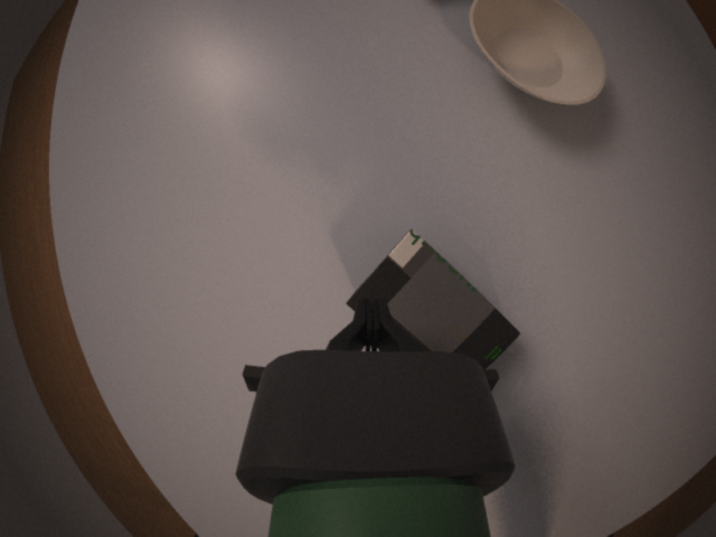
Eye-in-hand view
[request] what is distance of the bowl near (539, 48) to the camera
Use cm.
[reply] 17.1 centimetres
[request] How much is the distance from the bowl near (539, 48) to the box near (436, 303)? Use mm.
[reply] 248 millimetres
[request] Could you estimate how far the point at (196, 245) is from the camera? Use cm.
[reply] 24.7 centimetres
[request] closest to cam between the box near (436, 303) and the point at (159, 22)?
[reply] the box near (436, 303)
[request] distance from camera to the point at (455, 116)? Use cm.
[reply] 19.9 centimetres
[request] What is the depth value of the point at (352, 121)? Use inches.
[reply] 8.3 inches
